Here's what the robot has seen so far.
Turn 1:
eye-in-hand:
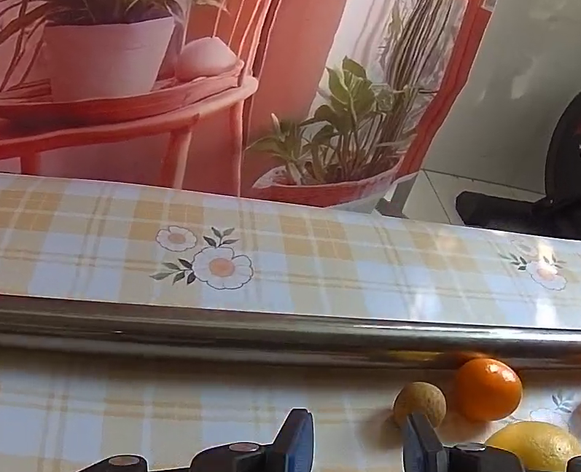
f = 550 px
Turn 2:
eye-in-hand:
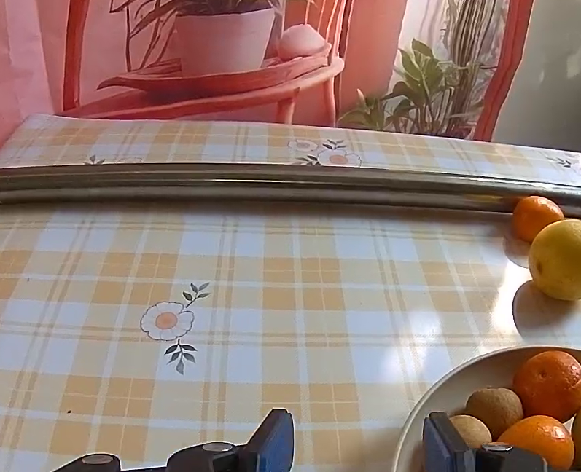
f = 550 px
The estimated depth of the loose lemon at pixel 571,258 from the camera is 315 millimetres.
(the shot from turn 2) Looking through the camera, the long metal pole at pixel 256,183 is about 398 millimetres away.
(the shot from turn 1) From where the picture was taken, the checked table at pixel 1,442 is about 219 millimetres away.
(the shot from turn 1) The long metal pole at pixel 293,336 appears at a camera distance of 280 millimetres.
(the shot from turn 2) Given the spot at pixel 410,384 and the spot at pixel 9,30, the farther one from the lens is the spot at pixel 9,30.
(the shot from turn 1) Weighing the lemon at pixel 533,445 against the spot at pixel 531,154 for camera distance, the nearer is the lemon at pixel 533,445.
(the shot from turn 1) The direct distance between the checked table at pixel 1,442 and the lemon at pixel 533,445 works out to 251 millimetres.
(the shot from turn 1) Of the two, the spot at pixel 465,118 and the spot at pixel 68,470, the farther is the spot at pixel 465,118.
